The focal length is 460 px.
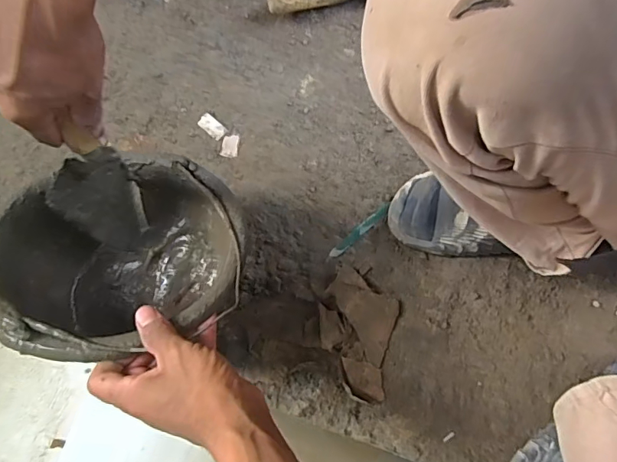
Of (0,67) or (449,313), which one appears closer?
(0,67)

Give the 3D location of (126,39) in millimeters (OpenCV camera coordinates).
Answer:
(-287, -302, 714)

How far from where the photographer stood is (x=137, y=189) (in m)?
0.543

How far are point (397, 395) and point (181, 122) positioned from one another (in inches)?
19.17

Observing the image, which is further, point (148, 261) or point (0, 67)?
point (148, 261)

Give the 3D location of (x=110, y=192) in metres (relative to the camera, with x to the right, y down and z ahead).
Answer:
(-0.223, -0.044, 0.512)

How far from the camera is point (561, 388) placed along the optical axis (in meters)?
0.590

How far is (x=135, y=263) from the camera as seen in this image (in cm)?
57.0

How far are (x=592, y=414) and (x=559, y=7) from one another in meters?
0.477

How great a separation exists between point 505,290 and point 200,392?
1.448 feet

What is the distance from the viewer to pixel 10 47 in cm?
27.0

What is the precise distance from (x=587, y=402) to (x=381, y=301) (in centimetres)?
24.8

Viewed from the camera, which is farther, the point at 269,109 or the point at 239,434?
the point at 269,109

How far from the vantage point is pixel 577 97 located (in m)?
0.207

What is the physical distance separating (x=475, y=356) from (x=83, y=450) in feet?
1.845

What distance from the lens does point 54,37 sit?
0.880 feet

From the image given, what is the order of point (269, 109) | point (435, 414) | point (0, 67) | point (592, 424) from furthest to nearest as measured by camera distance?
point (269, 109)
point (435, 414)
point (592, 424)
point (0, 67)

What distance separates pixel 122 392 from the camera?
354mm

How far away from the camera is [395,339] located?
1.961ft

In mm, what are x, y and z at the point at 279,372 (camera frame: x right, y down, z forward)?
(-39, 185, 602)

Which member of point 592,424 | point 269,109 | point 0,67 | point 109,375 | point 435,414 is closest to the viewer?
point 0,67

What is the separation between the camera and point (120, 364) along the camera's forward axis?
1.282 ft

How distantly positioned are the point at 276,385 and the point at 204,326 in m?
0.230
